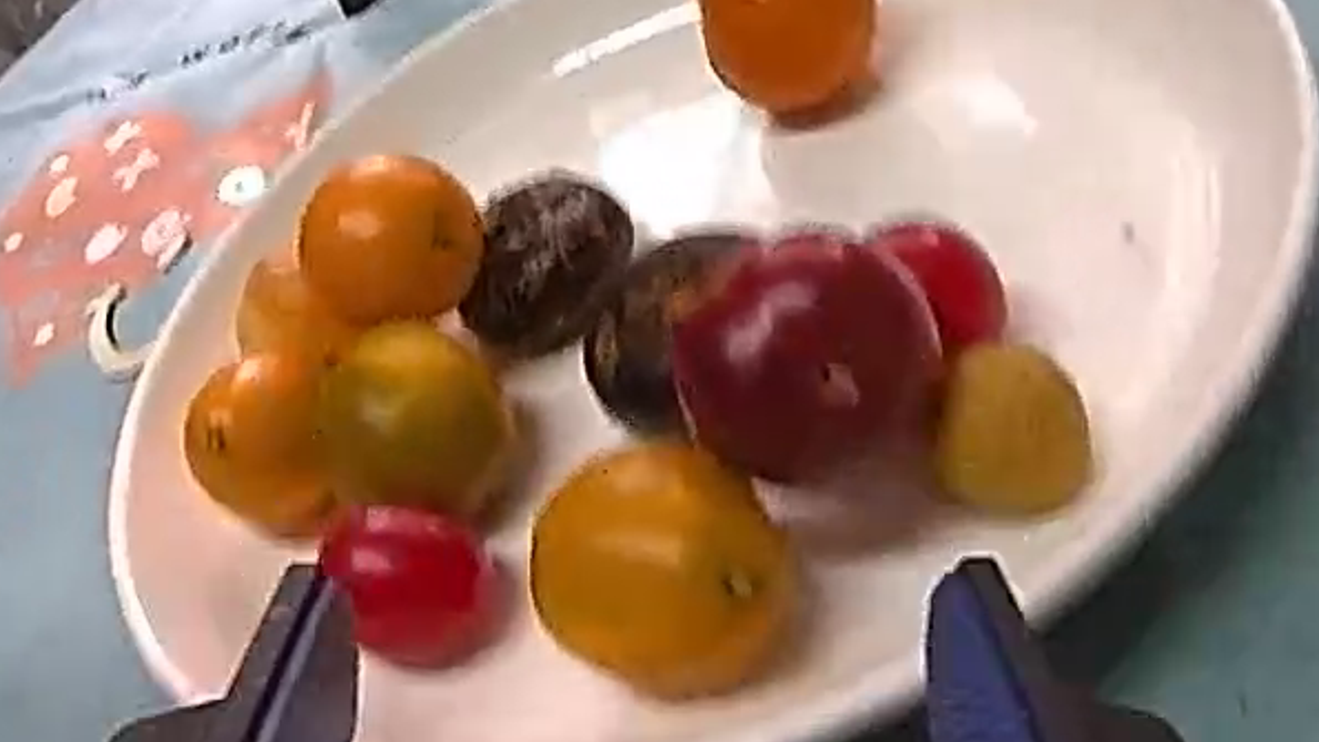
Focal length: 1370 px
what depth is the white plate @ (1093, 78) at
27.5 centimeters, roughly.
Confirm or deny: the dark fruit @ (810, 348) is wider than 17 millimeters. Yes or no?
Yes.
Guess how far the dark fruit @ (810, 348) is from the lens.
I'd say 19.1 centimeters.
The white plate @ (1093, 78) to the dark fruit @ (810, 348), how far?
That's roughly 12.0 centimeters.
